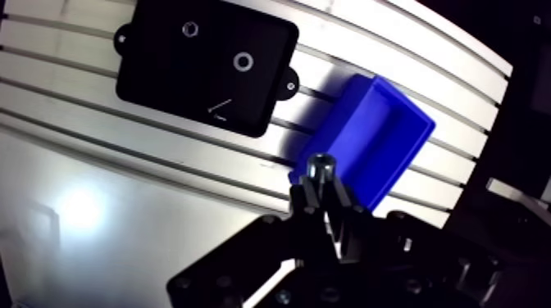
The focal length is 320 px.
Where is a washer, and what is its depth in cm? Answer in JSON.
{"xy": [244, 61], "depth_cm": 36.9}
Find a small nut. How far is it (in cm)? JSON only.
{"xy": [189, 29], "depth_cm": 34.8}
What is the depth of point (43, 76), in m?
0.360
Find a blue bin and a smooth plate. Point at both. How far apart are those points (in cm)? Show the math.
Blue bin: at (374, 139), depth ~ 41.8 cm
Smooth plate: at (98, 222), depth ~ 43.6 cm
Difference in the image plane ~ 42.9 cm
Depth difference = 43.6 - 41.8 = 1.8 cm
Straight-line distance = sqrt(difference in the image plane**2 + depth difference**2) = sqrt(42.9**2 + 1.8**2) = 42.9 cm
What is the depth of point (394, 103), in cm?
38.8
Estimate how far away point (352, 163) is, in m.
0.429
